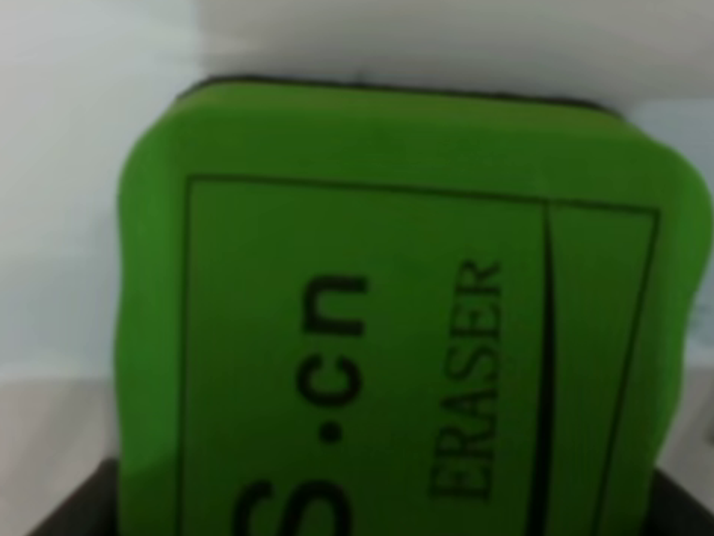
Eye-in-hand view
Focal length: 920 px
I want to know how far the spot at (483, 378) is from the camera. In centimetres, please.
9.5 centimetres
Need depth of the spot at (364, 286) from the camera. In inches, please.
3.6 inches
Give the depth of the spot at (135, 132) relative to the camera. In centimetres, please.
10.9 centimetres
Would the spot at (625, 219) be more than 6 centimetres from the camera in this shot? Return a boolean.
True
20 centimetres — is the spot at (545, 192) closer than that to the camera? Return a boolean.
True
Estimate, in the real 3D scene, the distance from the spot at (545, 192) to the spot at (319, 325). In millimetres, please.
26 millimetres
